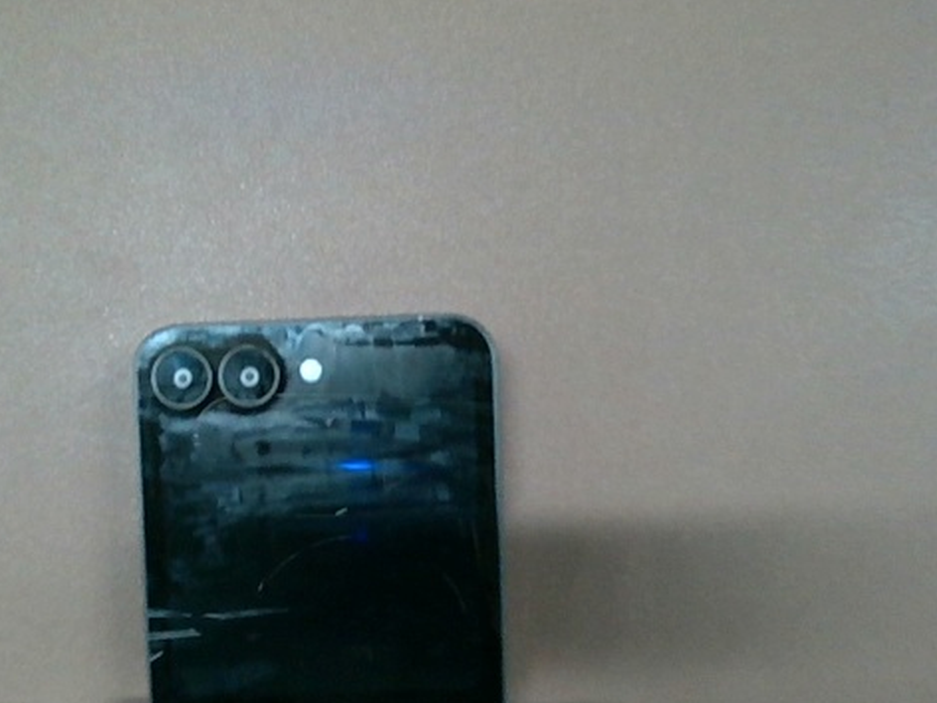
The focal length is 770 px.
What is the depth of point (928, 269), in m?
0.162
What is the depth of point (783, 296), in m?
0.163
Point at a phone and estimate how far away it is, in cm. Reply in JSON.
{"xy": [320, 479], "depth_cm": 15.6}
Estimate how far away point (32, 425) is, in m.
0.167
